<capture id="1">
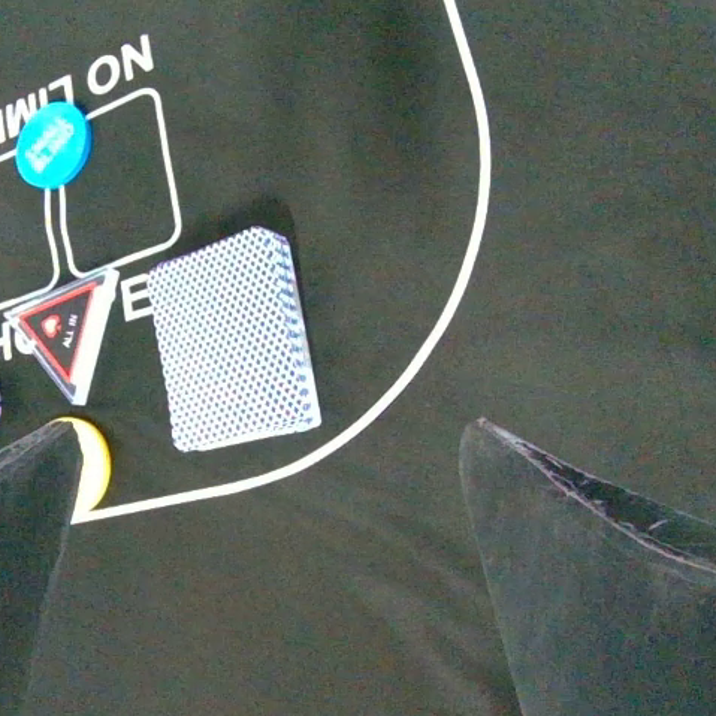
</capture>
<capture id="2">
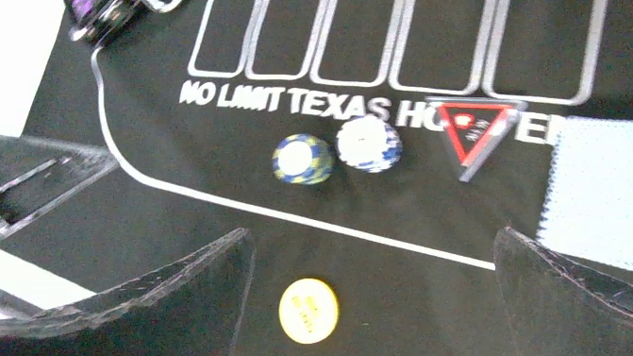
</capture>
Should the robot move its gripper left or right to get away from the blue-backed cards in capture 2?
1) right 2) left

2

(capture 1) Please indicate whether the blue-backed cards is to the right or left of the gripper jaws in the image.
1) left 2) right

1

